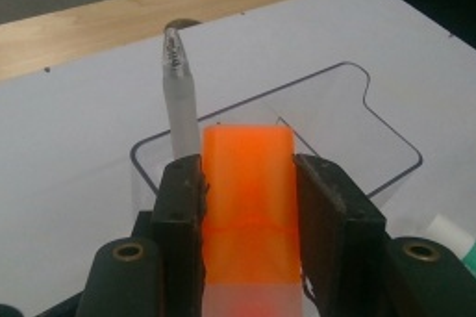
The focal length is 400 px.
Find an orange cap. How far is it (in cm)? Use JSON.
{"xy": [249, 225], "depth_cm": 9.7}
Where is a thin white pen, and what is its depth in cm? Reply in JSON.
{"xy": [178, 80], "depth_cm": 14.1}
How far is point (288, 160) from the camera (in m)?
0.104
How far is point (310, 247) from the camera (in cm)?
9.2
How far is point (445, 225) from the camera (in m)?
0.247
